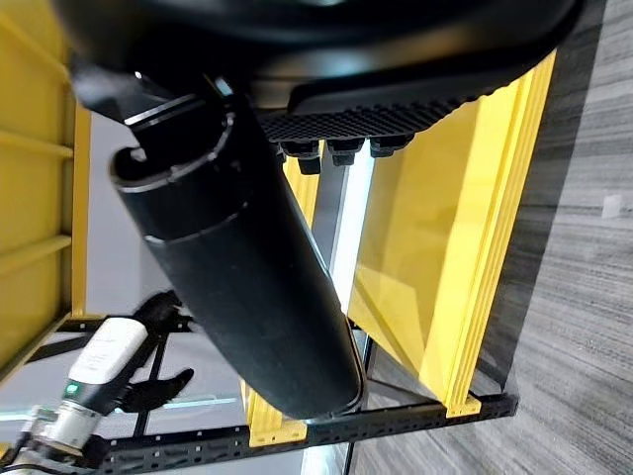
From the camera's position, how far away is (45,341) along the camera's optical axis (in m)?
0.644

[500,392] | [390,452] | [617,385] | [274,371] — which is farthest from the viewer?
[390,452]

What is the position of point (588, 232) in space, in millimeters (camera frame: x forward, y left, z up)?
(555, -511, 21)

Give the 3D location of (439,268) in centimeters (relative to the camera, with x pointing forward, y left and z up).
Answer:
(63.9, -26.6, -5.3)

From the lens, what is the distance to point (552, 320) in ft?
1.960

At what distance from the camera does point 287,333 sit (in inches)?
3.01

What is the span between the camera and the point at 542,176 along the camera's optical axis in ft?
2.102

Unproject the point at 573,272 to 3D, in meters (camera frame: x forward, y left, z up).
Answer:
(0.572, -0.496, -0.057)

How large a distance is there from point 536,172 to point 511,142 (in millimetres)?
193

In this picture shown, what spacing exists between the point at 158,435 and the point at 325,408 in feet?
1.618

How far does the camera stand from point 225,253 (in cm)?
6.4

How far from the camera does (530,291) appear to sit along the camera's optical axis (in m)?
0.641

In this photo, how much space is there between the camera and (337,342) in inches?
3.47

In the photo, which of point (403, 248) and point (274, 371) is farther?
point (403, 248)

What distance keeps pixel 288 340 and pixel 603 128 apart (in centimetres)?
75.4

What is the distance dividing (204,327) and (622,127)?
75.8 centimetres

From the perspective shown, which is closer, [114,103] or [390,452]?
[114,103]

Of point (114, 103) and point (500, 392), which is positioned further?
point (500, 392)

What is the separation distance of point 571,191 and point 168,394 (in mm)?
789

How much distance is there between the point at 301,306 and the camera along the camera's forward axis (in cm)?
7.5

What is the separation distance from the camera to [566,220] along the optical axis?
1.940 feet

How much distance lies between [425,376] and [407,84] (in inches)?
28.11

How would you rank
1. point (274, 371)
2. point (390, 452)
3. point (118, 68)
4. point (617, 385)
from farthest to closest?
1. point (390, 452)
2. point (617, 385)
3. point (274, 371)
4. point (118, 68)
